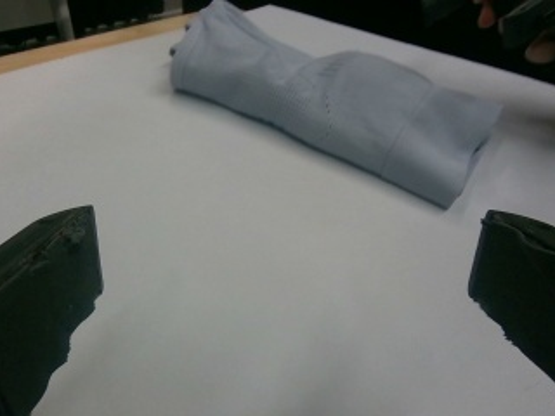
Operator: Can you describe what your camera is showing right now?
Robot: My two dark gripper fingers are open over a white tabletop, with a folded or rolled piece of light blue-grey fabric lying further back.
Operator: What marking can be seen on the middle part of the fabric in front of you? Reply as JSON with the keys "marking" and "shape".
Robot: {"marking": "small dots or holes", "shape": "curved line"}
Operator: Is the spot at (231, 378) nearer the camera than the cloth located at (342, 111) is?
Robot: Yep.
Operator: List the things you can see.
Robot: I can see a bundle of fabric, a white tabletop, two dark gripper fingers and part of something dark with what look like fingertips at the top right.
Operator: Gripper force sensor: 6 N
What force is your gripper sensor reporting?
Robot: My gripper force sensor is reporting 6 N.
